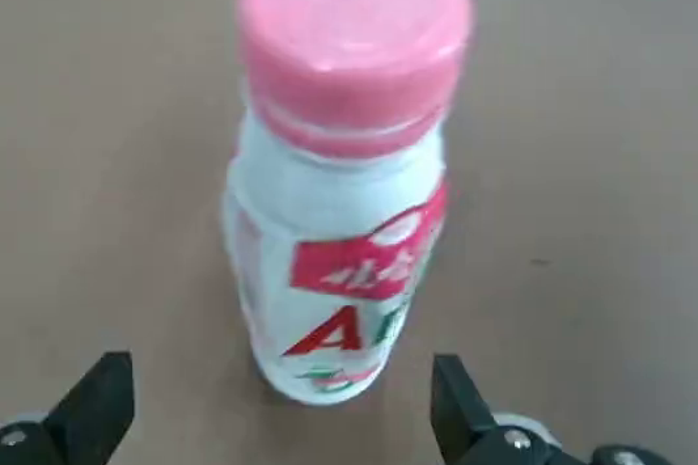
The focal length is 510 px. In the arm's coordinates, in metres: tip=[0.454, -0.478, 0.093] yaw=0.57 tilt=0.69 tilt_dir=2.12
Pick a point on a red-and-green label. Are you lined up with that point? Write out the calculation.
Red-and-green label: at (343, 270)
Spot straight below the gripper: (295, 415)
Offset right in the picture ≈ 0.016 m
Offset up in the picture ≈ 0.008 m
Picture right, in the arm's axes = (cos(yaw), sin(yaw)) = (cos(0.57), sin(0.57)) = (0.842, 0.540)
Picture up, in the arm's axes = (-sin(yaw), cos(yaw)) = (-0.540, 0.842)
Move = offset right × picture right + offset up × picture up = 0.016 × (0.842, 0.540) + 0.008 × (-0.540, 0.842) = (0.009, 0.015) m
Target = tip + move = (0.454, -0.478) + (0.009, 0.015) = (0.463, -0.463) m
Distance to move = √(0.009² + 0.015²) = 0.017 m
Lined up (within 0.02 m)? 0.017 < 0.02, so yes
